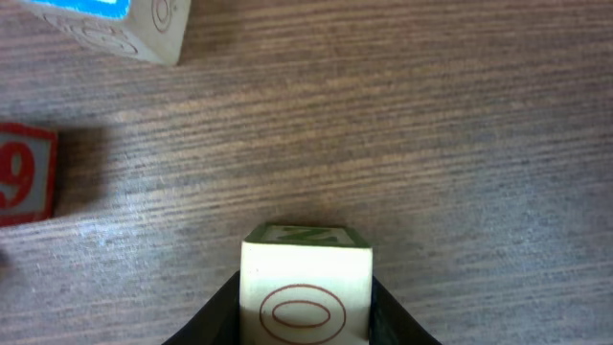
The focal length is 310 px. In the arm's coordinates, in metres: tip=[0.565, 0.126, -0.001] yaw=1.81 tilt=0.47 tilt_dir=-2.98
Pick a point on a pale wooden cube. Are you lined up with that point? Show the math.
Pale wooden cube: at (305, 264)
Spot straight below the gripper: (302, 285)
Offset right in the picture ≈ 0.000 m
Offset up in the picture ≈ 0.011 m
Picture right, in the arm's axes = (cos(yaw), sin(yaw)) = (cos(1.81), sin(1.81)) = (-0.237, 0.972)
Picture up, in the arm's axes = (-sin(yaw), cos(yaw)) = (-0.972, -0.237)
Move = offset right · picture right + offset up · picture up = 0.000 · (-0.237, 0.972) + 0.011 · (-0.972, -0.237) = (-0.011, -0.003) m
New position = tip + move = (0.565, 0.126) + (-0.011, -0.003) = (0.554, 0.123) m
Length of the move = √((-0.011)² + (-0.003)²) = 0.011 m
Lined up (within 0.02 m)? 0.011 < 0.02, so yes
